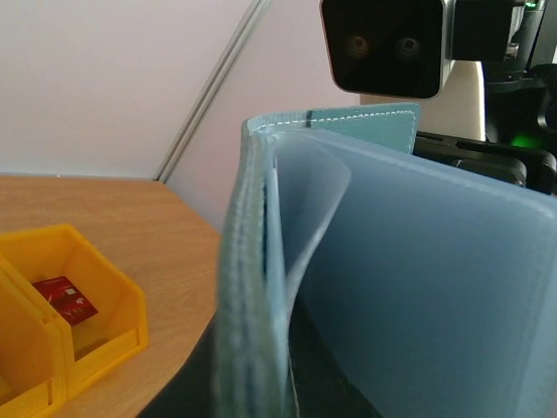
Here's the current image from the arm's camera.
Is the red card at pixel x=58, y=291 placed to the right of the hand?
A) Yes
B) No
B
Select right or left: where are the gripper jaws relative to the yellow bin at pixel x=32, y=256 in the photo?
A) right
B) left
A
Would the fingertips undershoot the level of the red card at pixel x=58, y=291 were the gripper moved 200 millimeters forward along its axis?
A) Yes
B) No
A
